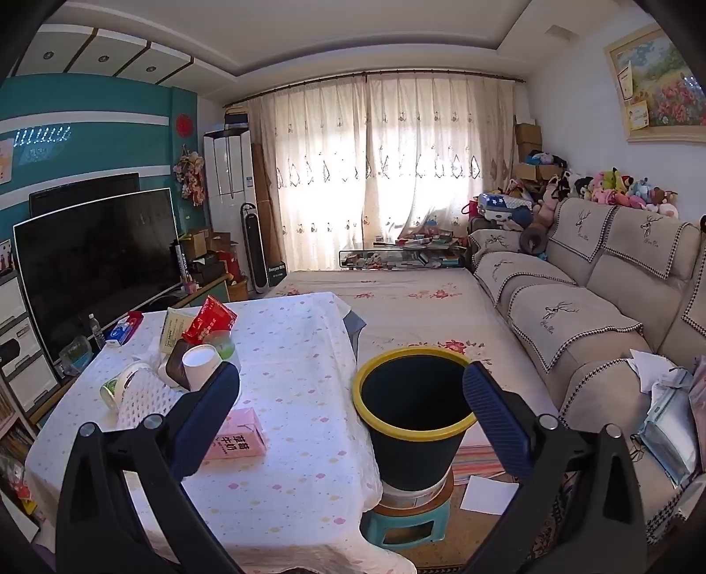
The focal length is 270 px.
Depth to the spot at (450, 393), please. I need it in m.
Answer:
0.501m
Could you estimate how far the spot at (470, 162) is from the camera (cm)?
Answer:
251.2cm
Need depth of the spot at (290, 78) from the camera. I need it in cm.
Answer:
232.0cm
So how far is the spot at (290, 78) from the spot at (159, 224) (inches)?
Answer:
83.1in
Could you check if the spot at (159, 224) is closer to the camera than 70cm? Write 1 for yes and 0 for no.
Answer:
0
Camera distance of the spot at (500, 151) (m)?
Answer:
2.370m
